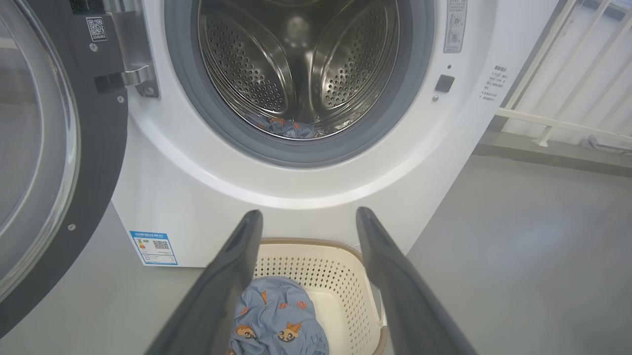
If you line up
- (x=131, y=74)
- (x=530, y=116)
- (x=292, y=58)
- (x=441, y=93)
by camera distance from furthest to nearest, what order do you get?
(x=530, y=116), (x=292, y=58), (x=441, y=93), (x=131, y=74)

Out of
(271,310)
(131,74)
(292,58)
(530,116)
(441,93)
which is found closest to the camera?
(131,74)

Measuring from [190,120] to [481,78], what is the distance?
414 mm

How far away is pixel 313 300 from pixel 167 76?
1.640 ft

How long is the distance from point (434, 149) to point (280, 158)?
0.252 m

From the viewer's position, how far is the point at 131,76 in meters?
0.274

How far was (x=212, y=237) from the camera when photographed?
0.469 meters

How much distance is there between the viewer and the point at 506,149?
4.243 feet

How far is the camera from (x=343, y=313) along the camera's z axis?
1.663ft

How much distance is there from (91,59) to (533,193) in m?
1.475

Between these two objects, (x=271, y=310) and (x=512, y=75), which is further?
(x=271, y=310)

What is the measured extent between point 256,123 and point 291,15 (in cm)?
29.3

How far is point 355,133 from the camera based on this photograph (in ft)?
1.325

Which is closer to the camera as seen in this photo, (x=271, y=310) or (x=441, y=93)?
(x=441, y=93)

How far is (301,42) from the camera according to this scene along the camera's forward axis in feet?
1.956

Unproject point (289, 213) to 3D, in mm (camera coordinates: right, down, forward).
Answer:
(-47, 78, 448)

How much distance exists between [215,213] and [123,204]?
150 millimetres

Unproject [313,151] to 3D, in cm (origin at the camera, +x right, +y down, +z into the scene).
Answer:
(-0.1, -3.2, 40.4)

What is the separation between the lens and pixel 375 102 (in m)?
0.401

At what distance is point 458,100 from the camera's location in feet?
1.171

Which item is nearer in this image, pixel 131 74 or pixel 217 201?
pixel 131 74

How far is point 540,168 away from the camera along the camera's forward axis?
1.290m

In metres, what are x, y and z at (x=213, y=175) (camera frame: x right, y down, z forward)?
(-0.168, 0.007, 0.402)
